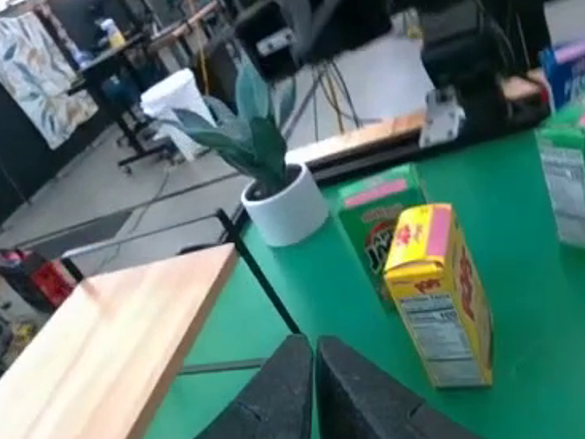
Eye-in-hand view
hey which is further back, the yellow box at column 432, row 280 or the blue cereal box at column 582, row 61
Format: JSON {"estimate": "blue cereal box"}
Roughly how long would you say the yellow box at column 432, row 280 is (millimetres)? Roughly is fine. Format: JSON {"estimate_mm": 141}
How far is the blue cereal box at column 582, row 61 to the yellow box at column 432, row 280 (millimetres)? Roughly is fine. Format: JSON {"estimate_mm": 299}
